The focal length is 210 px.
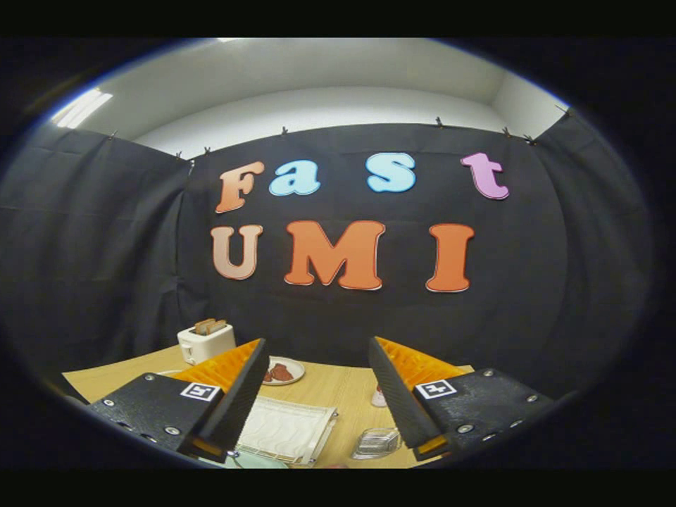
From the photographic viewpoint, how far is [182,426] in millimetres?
38

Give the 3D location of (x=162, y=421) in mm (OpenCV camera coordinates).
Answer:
(-61, 56, 35)

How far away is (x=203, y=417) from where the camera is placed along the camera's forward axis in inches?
1.84

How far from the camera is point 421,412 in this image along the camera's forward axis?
0.061 meters

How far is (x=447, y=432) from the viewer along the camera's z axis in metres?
0.045

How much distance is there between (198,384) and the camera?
0.211 feet

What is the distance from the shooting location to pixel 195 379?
0.235ft

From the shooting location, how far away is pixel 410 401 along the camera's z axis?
2.73 inches

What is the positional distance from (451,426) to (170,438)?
0.097 meters

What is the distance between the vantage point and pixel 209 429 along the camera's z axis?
45 mm

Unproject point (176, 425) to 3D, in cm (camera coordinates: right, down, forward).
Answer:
(-5.4, 5.7, 3.7)
